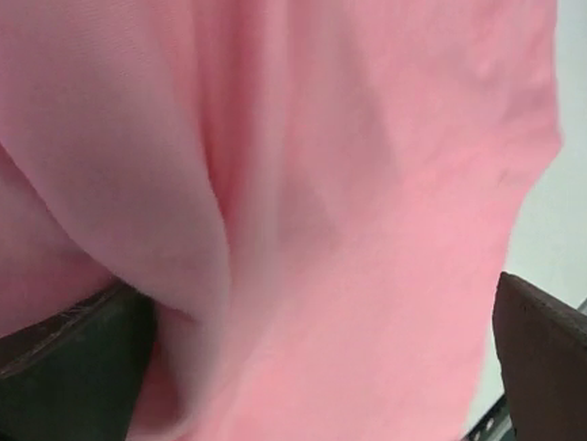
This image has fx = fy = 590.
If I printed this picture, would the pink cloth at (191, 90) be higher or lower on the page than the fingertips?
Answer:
higher
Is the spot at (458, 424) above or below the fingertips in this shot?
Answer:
below
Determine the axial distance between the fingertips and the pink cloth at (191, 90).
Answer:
2.7 cm
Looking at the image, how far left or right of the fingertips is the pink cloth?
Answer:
3.0 cm left
